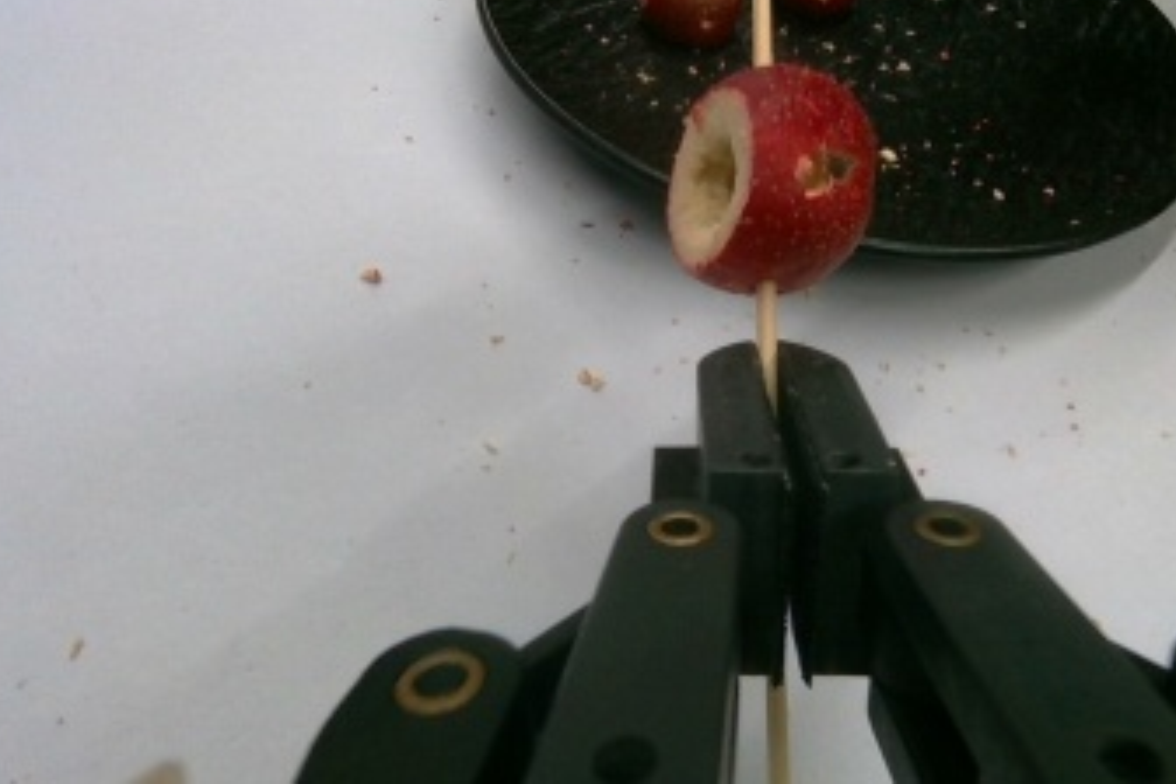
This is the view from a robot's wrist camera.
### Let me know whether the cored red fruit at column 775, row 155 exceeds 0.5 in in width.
yep

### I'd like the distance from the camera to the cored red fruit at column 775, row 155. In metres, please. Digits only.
0.084

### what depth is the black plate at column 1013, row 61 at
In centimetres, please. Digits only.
23.3

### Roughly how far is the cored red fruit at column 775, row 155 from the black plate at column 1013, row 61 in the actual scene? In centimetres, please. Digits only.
18.9

